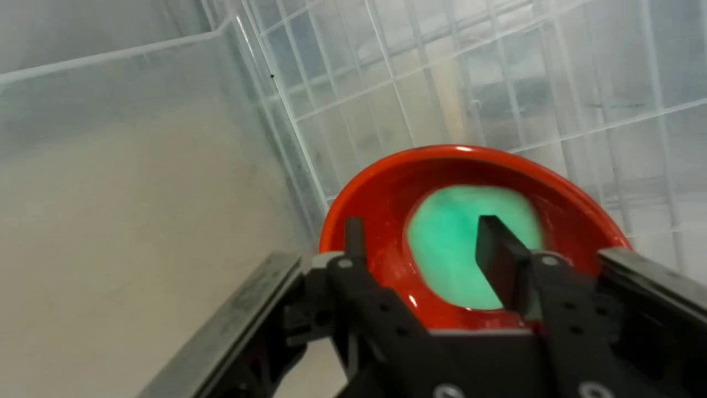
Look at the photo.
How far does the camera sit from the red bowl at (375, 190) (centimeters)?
Approximately 23.5 cm.
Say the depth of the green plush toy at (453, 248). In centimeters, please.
That's 23.2 cm.
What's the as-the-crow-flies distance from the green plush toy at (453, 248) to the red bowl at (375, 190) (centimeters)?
Approximately 5.5 cm.
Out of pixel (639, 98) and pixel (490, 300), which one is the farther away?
Pixel (490, 300) is deeper.
